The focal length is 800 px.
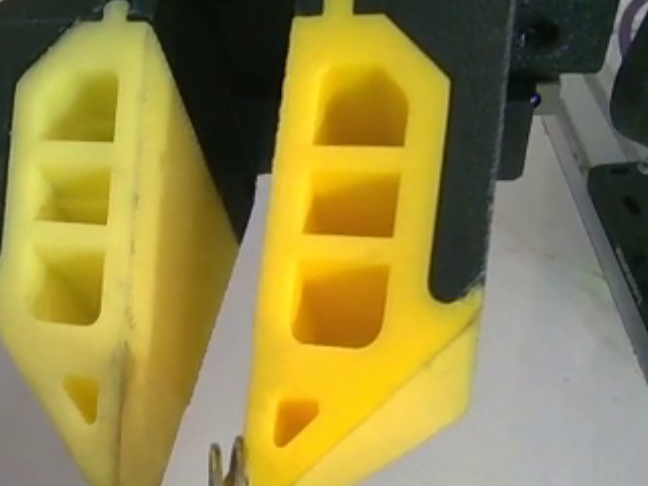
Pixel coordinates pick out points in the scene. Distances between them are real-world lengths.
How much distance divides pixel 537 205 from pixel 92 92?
1.388 ft

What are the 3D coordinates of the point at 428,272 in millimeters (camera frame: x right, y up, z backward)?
(12, -3, -93)

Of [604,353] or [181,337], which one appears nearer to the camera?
[181,337]

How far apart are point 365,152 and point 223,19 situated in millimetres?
48

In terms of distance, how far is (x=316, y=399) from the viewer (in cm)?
9.2

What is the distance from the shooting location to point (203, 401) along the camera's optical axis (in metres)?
0.391

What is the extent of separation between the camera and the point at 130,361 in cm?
9.9

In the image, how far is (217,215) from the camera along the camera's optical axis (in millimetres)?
138

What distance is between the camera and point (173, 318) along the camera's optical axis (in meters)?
0.114

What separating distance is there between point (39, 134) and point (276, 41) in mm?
46

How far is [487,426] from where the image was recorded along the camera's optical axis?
36.9cm

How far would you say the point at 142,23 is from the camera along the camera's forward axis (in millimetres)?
106

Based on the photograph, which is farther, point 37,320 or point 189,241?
point 189,241

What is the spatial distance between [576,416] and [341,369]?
30.6cm

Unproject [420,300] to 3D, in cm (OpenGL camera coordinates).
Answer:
(1.1, -0.7, -9.2)

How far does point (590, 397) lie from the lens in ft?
1.244

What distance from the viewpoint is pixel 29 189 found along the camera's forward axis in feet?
0.339

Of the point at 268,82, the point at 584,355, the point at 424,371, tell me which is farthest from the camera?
the point at 584,355

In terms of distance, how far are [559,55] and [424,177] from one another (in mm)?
54

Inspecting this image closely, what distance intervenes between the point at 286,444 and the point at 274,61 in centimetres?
7.1

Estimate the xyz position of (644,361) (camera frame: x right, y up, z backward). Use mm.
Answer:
(150, -57, -398)

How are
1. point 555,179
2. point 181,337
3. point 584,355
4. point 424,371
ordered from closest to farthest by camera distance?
point 424,371
point 181,337
point 584,355
point 555,179
